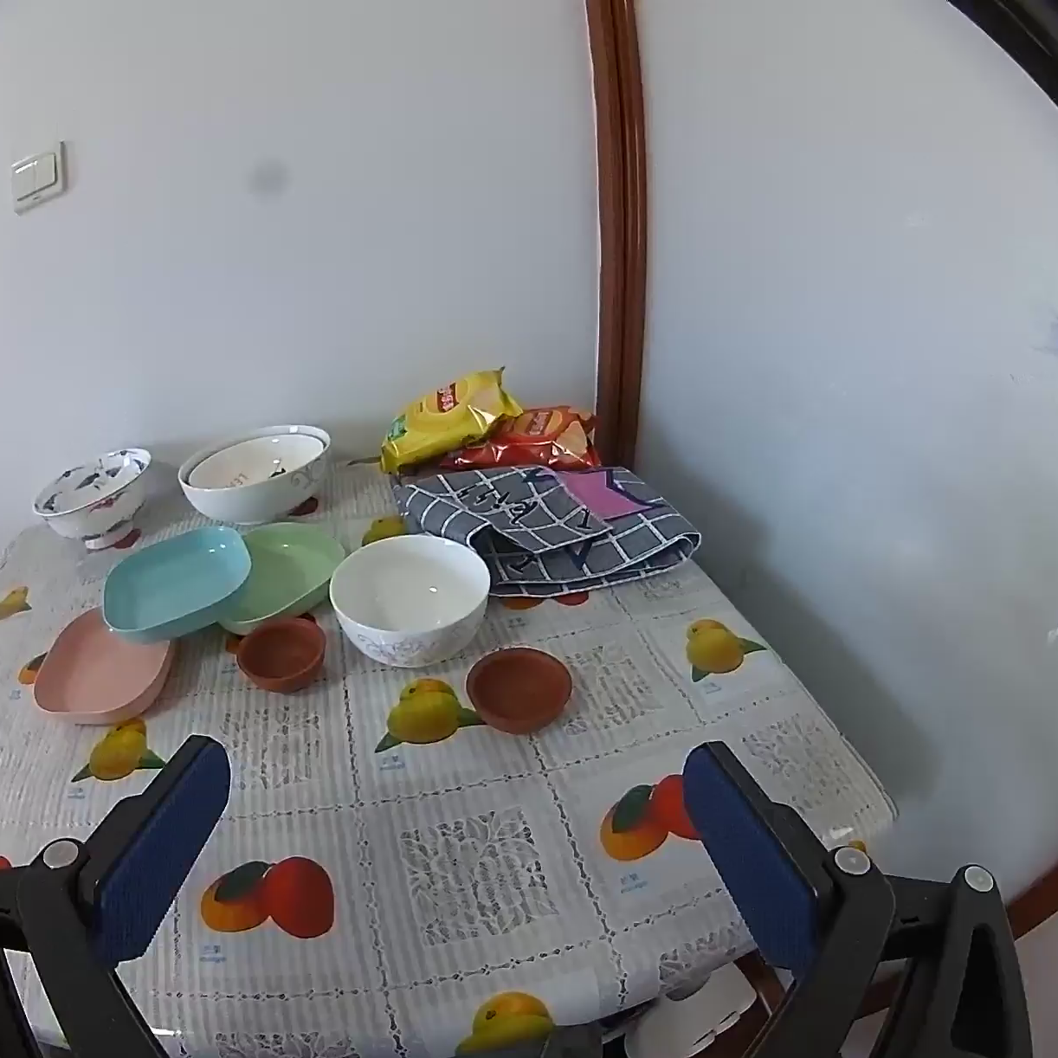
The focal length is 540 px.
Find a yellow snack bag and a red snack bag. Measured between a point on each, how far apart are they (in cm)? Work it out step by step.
Yellow snack bag: pixel (458, 412), depth: about 61.6 cm
Red snack bag: pixel (545, 435), depth: about 61.9 cm
Difference across the image: about 10.8 cm
Depth difference = 61.9 - 61.6 = 0.3 cm
Total distance = sqrt(difference across the image^2 + depth difference^2) = sqrt(10.8^2 + 0.3^2) = 10.8 cm
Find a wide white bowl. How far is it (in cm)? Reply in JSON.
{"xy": [98, 510], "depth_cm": 52.4}
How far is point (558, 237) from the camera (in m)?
0.638
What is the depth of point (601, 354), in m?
0.749
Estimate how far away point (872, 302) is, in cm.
31.6
